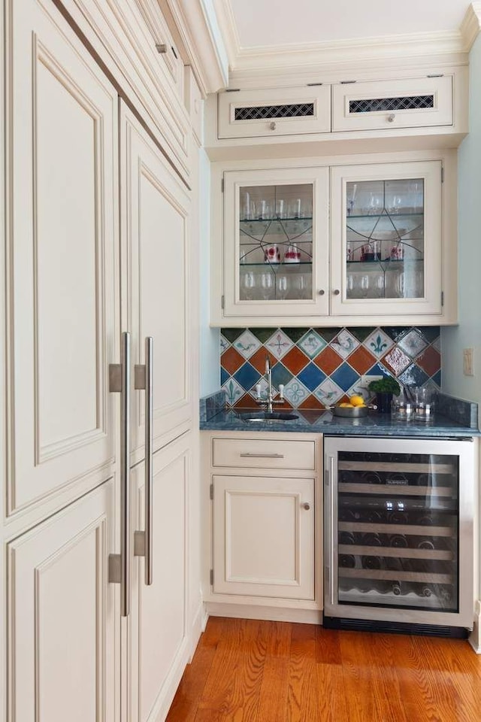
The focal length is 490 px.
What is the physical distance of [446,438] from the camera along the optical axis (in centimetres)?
208

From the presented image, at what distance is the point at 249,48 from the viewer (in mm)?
2270

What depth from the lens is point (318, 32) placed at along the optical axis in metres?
2.16

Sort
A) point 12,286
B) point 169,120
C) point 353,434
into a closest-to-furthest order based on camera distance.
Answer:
point 12,286
point 169,120
point 353,434

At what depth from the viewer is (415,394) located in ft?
8.33

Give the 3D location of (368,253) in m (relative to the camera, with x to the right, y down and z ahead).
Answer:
(0.65, -0.55, 2.48)

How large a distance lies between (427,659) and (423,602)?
22 centimetres

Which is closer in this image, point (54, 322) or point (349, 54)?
point (54, 322)

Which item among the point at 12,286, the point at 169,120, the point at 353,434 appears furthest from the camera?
the point at 353,434

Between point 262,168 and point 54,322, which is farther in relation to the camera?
point 262,168

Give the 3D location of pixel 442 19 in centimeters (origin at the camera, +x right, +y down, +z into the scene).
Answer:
(86, -144, 207)

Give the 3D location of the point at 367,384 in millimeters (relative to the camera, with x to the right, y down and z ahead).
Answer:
(708, 132, 2715)

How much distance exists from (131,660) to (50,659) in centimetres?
47

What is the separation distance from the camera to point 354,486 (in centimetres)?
215

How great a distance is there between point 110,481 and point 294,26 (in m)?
2.05

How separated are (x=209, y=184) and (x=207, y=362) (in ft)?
3.03

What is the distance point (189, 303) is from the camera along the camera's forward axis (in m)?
1.93

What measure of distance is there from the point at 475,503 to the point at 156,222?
67.1 inches

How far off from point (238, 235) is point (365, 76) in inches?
36.9

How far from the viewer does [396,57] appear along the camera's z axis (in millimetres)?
2230

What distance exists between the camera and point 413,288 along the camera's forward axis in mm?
2434

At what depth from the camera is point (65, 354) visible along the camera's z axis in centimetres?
94

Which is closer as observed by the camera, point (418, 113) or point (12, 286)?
point (12, 286)
